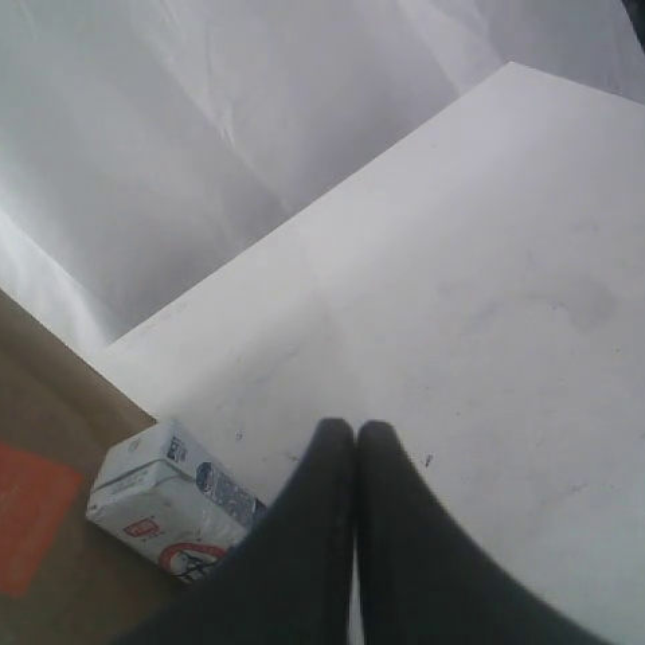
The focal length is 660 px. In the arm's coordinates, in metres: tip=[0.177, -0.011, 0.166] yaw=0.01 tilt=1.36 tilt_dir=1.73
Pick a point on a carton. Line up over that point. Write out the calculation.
Carton: at (164, 499)
Where the gripper would land: below the picture
Offset right in the picture ~ -0.157 m
Offset up in the picture ~ 0.117 m
Picture right, in the arm's axes = (cos(yaw), sin(yaw)) = (cos(0.01), sin(0.01)) = (1.000, 0.010)
Picture up, in the arm's axes = (-sin(yaw), cos(yaw)) = (-0.010, 1.000)
Move = offset right * picture right + offset up * picture up = -0.157 * (1.000, 0.010) + 0.117 * (-0.010, 1.000) = (-0.158, 0.115) m
Target = tip + move = (0.177, -0.011) + (-0.158, 0.115) = (0.019, 0.104) m
Distance to move = sqrt((-0.158)**2 + 0.115**2) = 0.195 m
Lined up to begin with (within 0.02 m)? 0.195 >= 0.02, so no
